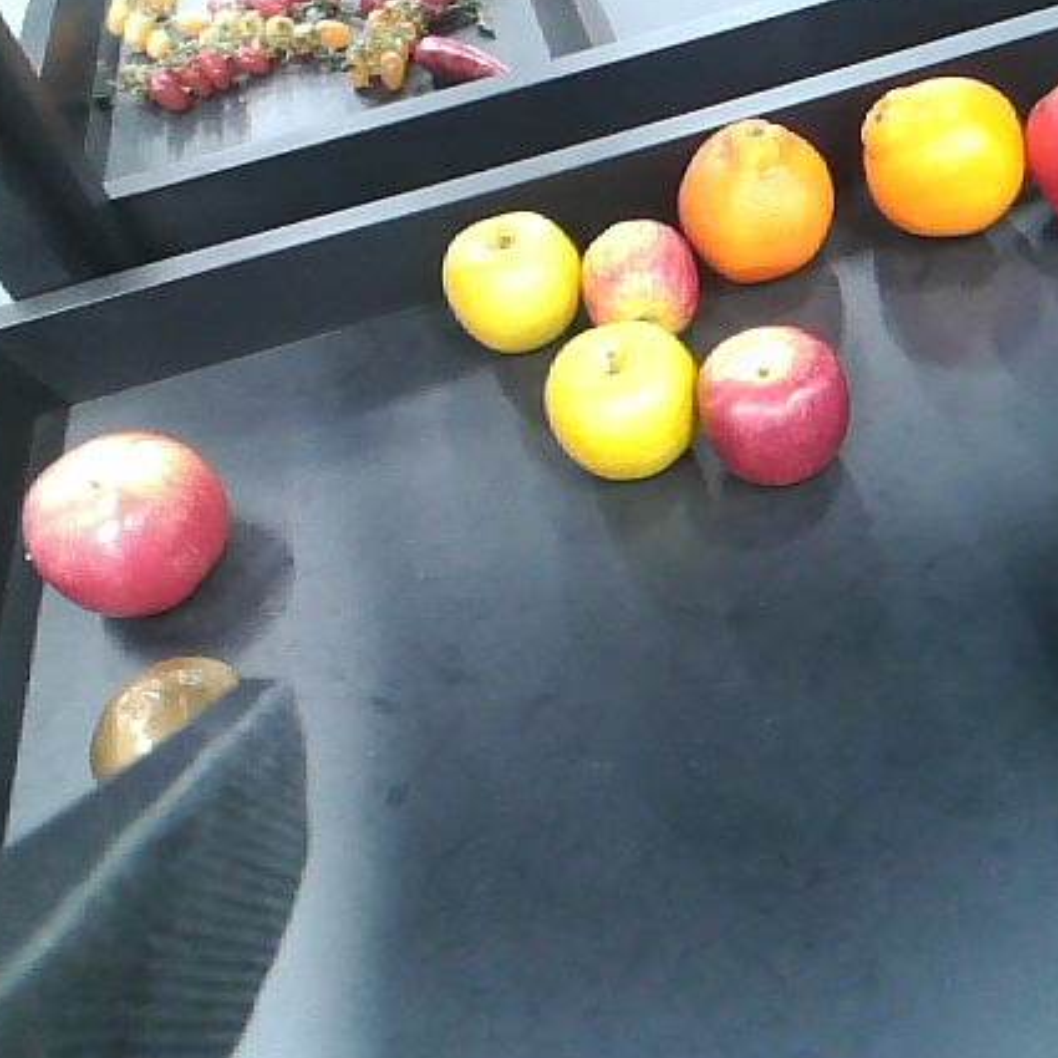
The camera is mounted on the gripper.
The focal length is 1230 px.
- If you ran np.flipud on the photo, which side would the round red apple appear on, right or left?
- left
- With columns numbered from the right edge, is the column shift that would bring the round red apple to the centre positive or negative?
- negative
